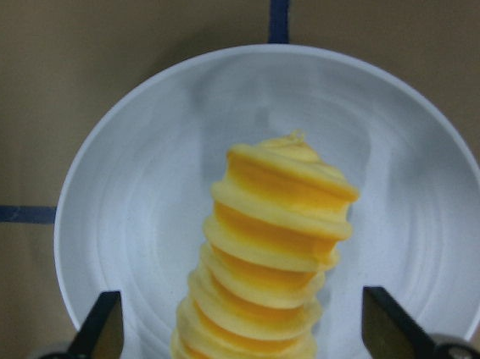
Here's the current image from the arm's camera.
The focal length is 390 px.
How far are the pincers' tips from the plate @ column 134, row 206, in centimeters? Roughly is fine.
I'd put it at 7 cm.

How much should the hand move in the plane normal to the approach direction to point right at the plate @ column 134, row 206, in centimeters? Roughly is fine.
You'd move 5 cm left and 3 cm up.

